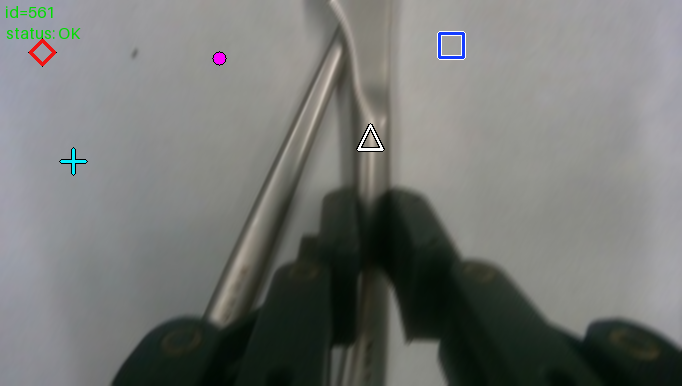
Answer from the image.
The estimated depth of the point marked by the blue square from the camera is 4 inches.
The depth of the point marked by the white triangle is 4 inches.
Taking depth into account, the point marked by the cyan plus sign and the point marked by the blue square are 5 inches apart.
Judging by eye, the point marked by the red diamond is 4 inches from the camera.
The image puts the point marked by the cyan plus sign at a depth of 4 inches.
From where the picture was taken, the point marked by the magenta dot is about 4 inches away.
